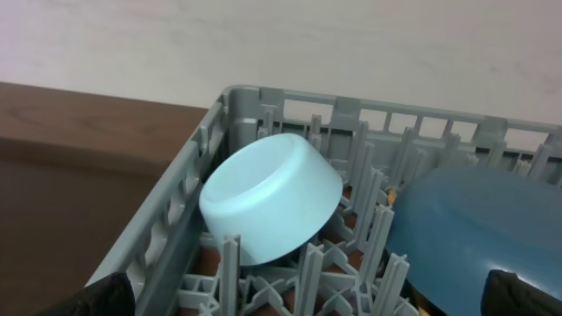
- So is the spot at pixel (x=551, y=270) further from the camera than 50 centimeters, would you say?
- No.
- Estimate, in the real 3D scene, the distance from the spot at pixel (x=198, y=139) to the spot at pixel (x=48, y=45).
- 44.8 centimeters.
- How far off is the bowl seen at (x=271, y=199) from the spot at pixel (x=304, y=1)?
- 39.0 centimeters.
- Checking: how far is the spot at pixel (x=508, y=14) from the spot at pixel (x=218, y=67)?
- 44.3 centimeters.
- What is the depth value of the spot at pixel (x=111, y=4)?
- 56.7 centimeters.
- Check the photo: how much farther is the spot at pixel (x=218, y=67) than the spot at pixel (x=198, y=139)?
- 26.7 centimeters.
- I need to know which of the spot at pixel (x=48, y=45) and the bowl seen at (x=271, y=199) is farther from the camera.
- The spot at pixel (x=48, y=45).
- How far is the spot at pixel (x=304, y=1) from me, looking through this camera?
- 53.1 centimeters.
